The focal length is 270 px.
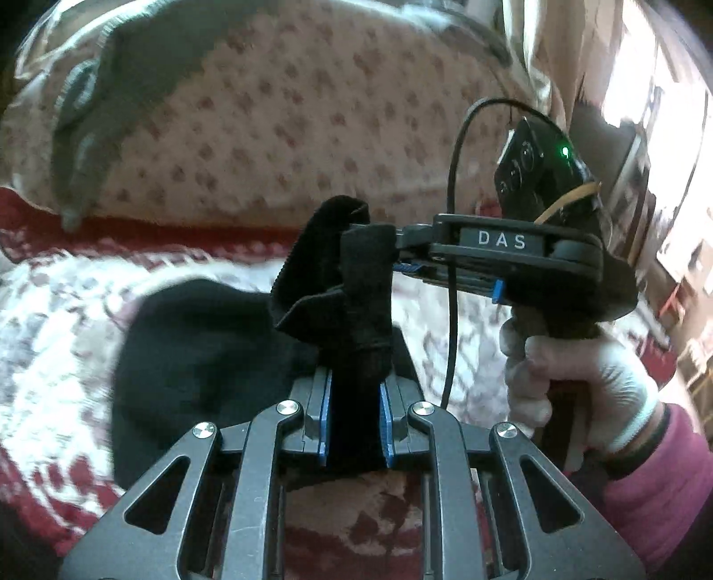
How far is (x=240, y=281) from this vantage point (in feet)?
1.03

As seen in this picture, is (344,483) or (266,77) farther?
(266,77)

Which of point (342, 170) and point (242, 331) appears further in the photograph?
point (342, 170)

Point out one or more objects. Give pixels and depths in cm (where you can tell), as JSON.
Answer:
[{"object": "bed", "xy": [67, 285]}, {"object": "black pants", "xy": [187, 357], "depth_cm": 14.9}]

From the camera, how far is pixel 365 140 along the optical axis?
18.80 inches

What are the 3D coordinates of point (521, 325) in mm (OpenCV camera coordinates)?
(96, 19, 136)

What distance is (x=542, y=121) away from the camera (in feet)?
0.35

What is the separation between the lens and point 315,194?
453mm

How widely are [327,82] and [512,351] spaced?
0.54 metres

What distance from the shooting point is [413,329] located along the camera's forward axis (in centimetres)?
30.7

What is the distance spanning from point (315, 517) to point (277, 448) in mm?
135

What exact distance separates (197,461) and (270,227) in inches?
17.17

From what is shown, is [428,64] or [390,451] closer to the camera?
[390,451]

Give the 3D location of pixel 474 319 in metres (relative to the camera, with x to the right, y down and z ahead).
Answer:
(0.174, 0.038, 0.368)

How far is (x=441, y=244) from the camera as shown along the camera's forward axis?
0.11m

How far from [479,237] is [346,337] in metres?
0.06

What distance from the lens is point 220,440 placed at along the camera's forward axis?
0.07 m

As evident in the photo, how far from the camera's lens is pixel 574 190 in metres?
0.10
